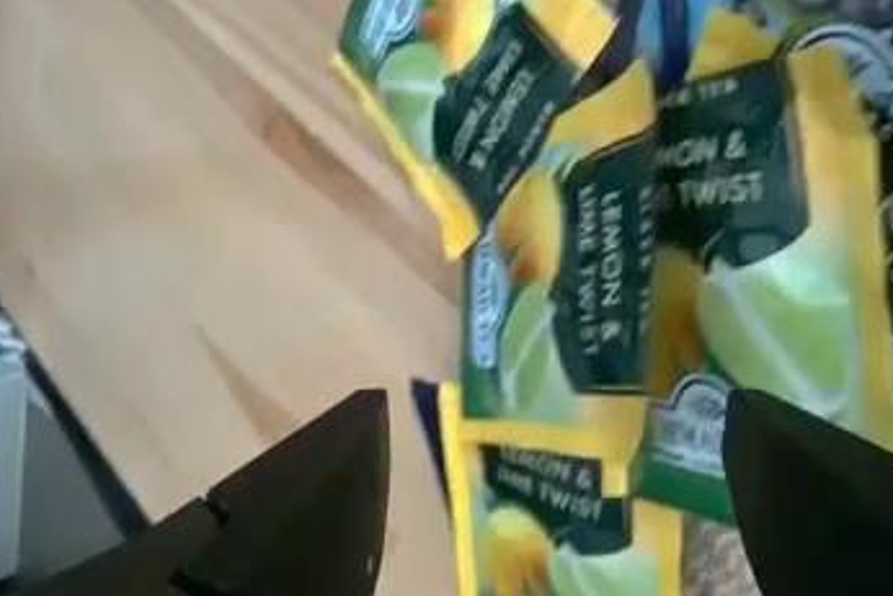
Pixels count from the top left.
The yellow-green lemon tea sachet near (772, 323) is on the left or the right of the end effector?
right

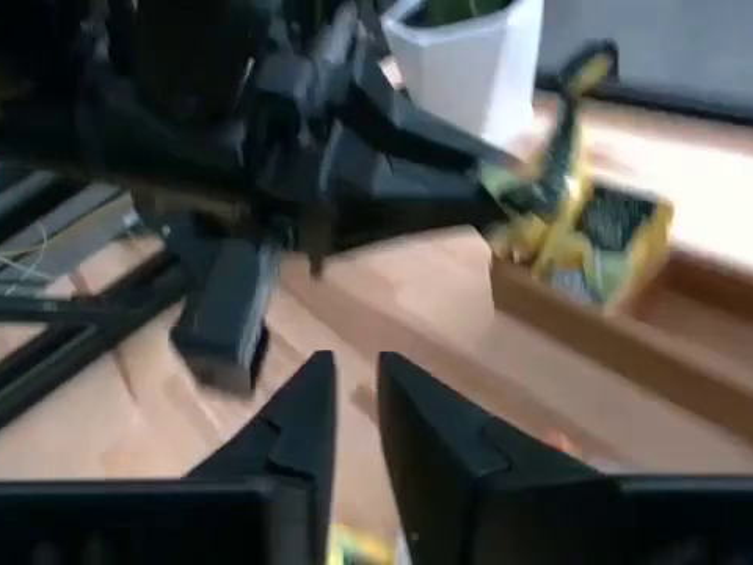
The wooden tray near (702, 338) is on the left or the right of the end effector?
right

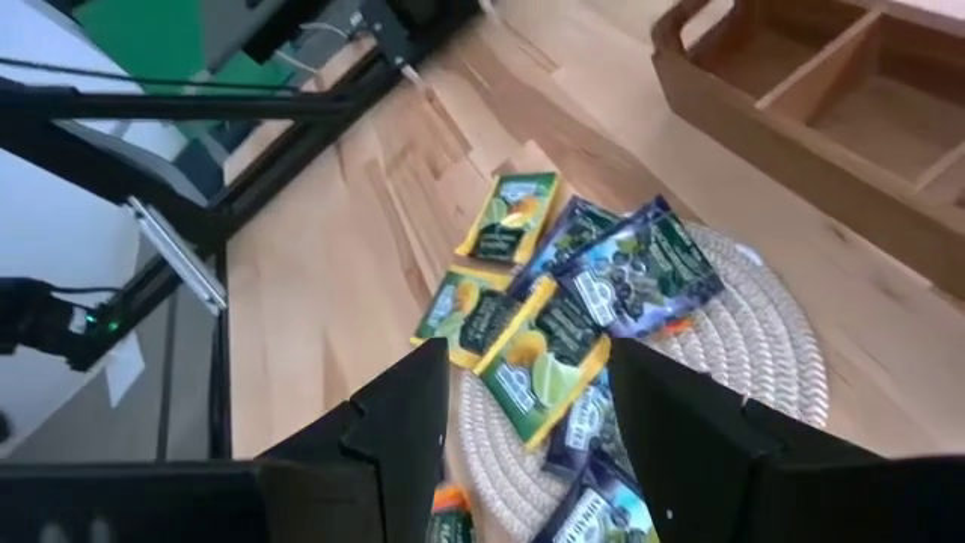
The lemon-lime sachet near (548, 355) is on the left or the right of the end effector?
right

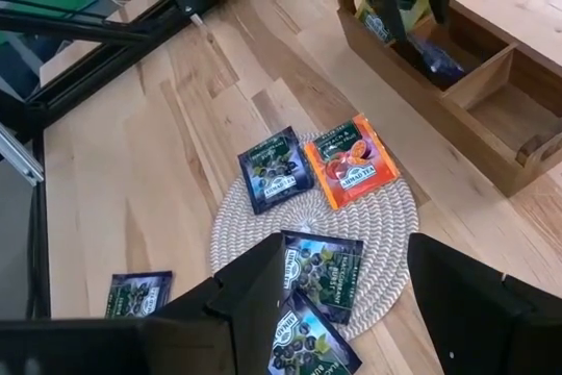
The dark sachet near (274, 163) is on the left or the right of the end effector?
left

